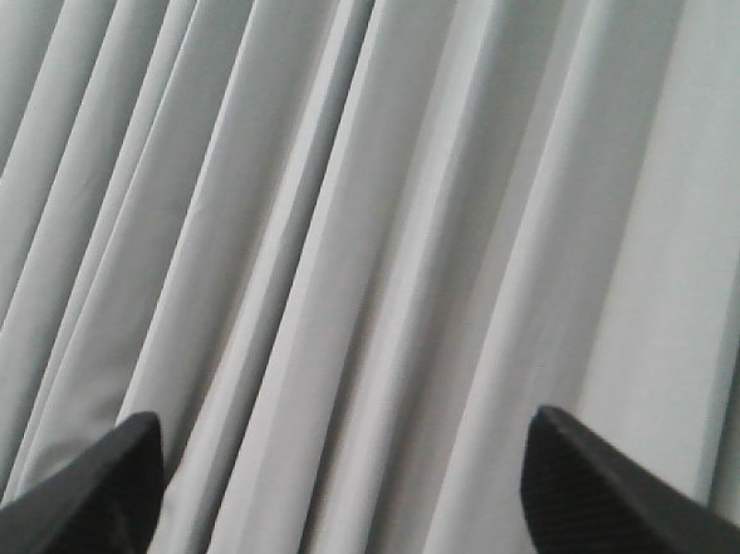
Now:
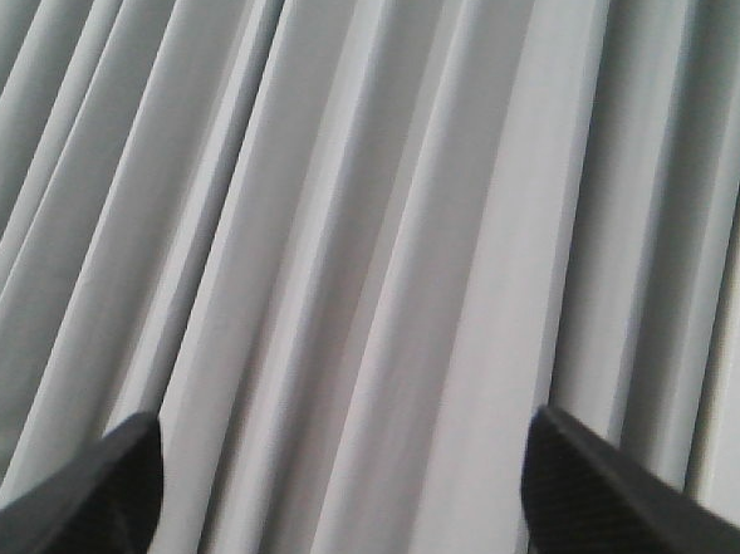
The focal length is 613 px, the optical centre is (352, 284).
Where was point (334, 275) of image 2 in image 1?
[464, 202]
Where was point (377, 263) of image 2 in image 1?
[516, 187]
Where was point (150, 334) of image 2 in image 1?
[260, 270]
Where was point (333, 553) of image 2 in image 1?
[462, 518]
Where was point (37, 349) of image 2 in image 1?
[149, 287]
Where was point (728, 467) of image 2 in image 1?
out of view
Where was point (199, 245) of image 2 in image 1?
[311, 173]
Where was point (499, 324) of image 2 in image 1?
[674, 258]
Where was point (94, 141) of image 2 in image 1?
[203, 66]
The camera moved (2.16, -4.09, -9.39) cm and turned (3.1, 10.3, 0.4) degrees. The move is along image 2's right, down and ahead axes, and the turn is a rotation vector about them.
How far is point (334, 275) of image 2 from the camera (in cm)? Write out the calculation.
Same point in image 1: (464, 202)
Lens distortion: small
Corrected for the turn = (464, 202) rotated by (-3.1, -10.3, -0.4) degrees = (352, 236)
Disparity in y = 236 - 275 = -39 px
Pixels from centre = 236 - 284 = -48 px
Depth = (focal length * move down - pixels from centre * move ahead) / disparity = (613 * (-4.09) - (-48) * (-9.39)) / (-39) = (-2507.17 - 450.72) / (-39) = -2957.89 / (-39) = 75.8 cm
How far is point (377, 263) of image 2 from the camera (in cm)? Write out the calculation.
Same point in image 1: (516, 187)
Lens distortion: small
Corrected for the turn = (516, 187) rotated by (-3.1, -10.3, -0.4) degrees = (401, 223)
Disparity in y = 223 - 263 = -40 px
Pixels from centre = 223 - 284 = -61 px
Depth = (focal length * move down - pixels from centre * move ahead) / disparity = (613 * (-4.09) - (-61) * (-9.39)) / (-40) = (-2507.17 - 572.79) / (-40) = -3079.96 / (-40) = 77.0 cm
